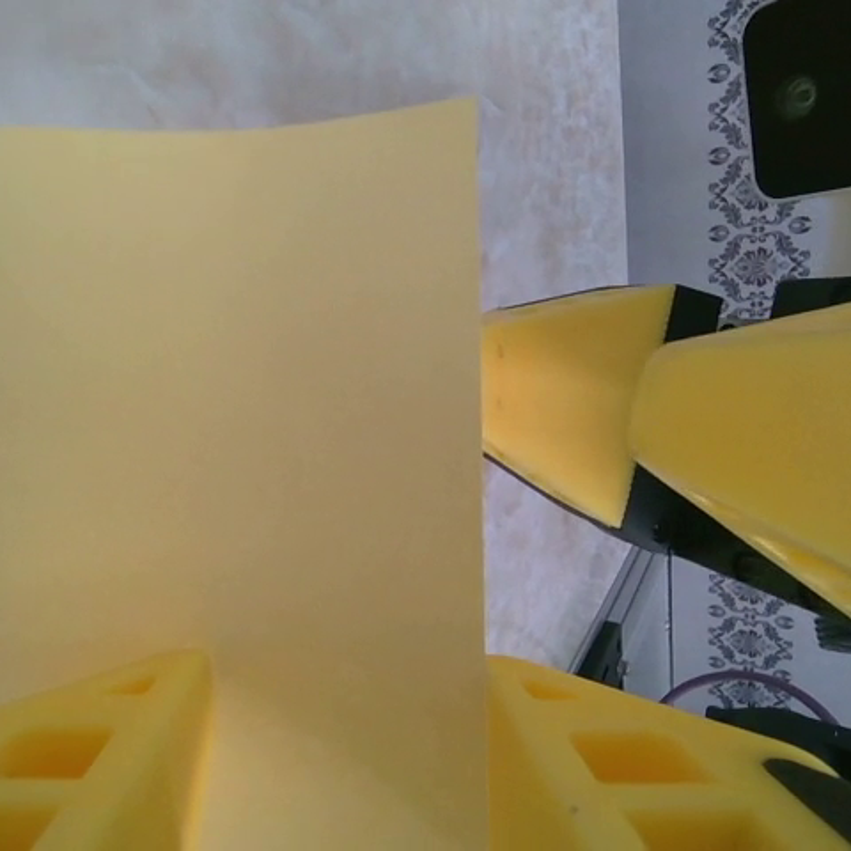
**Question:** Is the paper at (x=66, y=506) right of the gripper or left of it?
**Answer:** left

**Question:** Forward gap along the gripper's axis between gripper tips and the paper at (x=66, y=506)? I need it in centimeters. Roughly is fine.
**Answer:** approx. 2 centimeters

